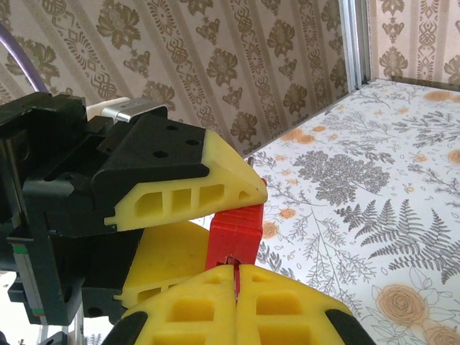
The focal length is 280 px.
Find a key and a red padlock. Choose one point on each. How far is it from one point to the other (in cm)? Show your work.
Key: pixel (236, 274), depth ≈ 8.4 cm
Red padlock: pixel (234, 231), depth ≈ 10.6 cm
Gap in the image plane ≈ 0.8 cm
Depth gap = 10.6 - 8.4 = 2.2 cm
Total distance = √(gap in the image plane² + depth gap²) = √(0.8² + 2.2²) = 2.3 cm
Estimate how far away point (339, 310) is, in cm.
6.3
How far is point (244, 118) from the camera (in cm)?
61.5
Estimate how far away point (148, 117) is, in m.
0.132
